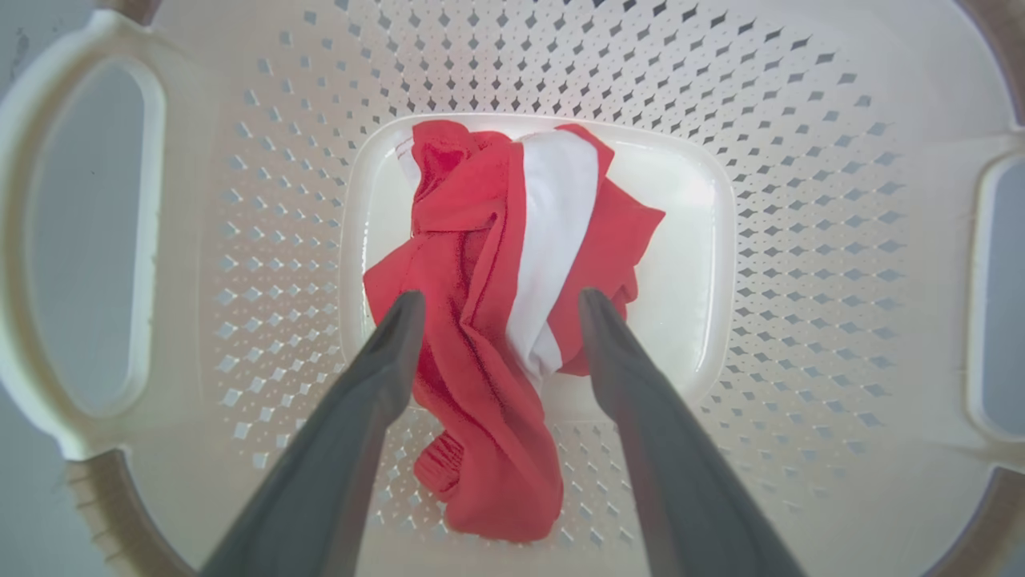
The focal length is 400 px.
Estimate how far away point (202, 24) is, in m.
0.125
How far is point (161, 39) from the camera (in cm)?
11.6
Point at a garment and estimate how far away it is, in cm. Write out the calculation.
Position in the image: (480, 264)
Edge pixels: (426, 488), (553, 130)
Size in pixels = √((553 - 426)² + (488 - 130)²) = 380 px
Real size ≈ 17.2 cm
Depth = focal length · real size / size in pixels = 400 · 17.2 / 380 = 18.1 cm
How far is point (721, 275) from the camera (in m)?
0.260
